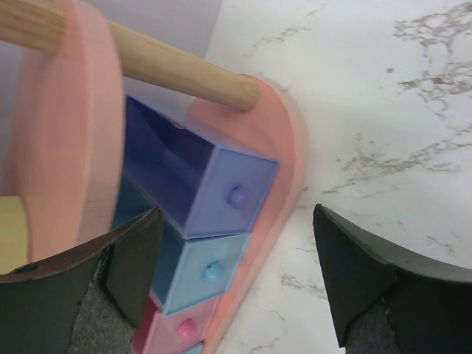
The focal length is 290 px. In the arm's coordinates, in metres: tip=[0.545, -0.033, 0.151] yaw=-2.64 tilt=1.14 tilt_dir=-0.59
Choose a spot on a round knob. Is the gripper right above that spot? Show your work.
Round knob: at (187, 328)
Going straight down, the gripper lands at: (350, 206)
Gap right in the image ≈ -0.130 m
Gap up in the image ≈ -0.119 m
Image right, in the arm's axes = (cos(yaw), sin(yaw)) = (cos(-2.64), sin(-2.64)) = (-0.877, -0.481)
Image up, in the arm's axes = (-sin(yaw), cos(yaw)) = (0.481, -0.877)
Move = gap right × image right + gap up × image up = -0.130 × (-0.877, -0.481) + (-0.119) × (0.481, -0.877) = (0.057, 0.167) m
New position = tip + move = (0.545, -0.033) + (0.057, 0.167) = (0.602, 0.134) m
Distance to move = √(0.057² + 0.167²) = 0.176 m
Lined up (within 0.02 m)? 0.176 ≥ 0.02, so no
